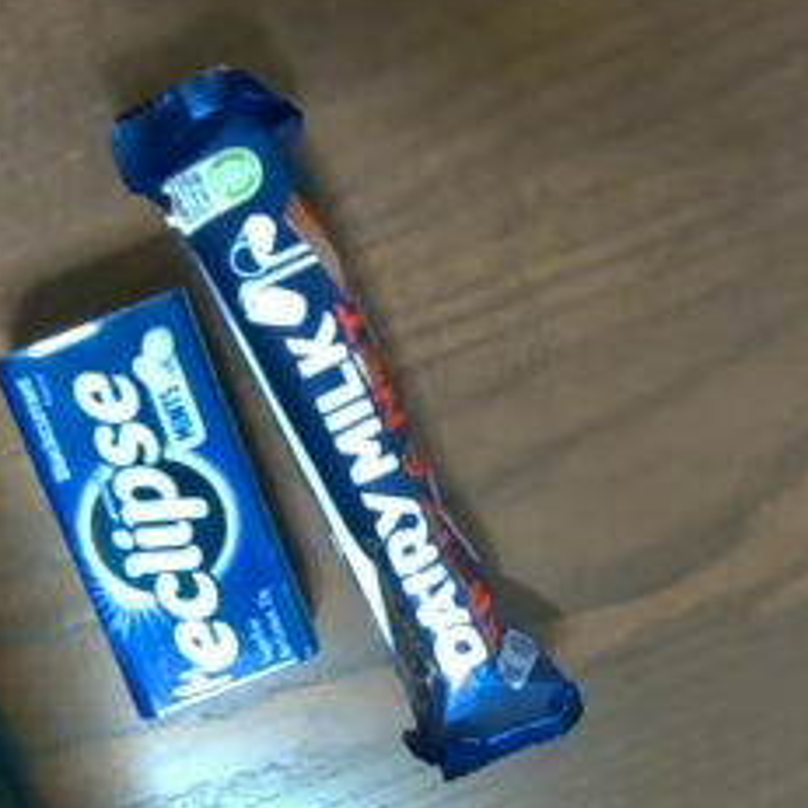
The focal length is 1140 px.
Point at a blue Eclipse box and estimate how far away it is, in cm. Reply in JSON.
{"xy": [113, 393], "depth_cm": 21.5}
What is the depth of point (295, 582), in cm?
22.9
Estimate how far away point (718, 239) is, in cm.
24.0
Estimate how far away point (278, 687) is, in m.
0.251
